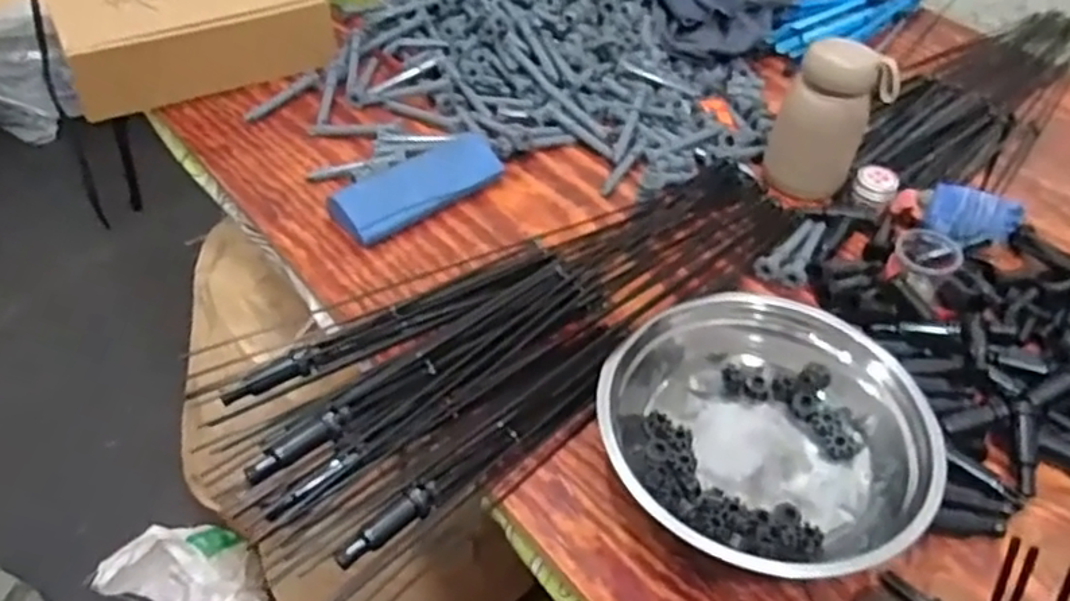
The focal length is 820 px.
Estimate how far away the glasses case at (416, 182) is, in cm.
77.0
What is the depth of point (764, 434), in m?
0.528
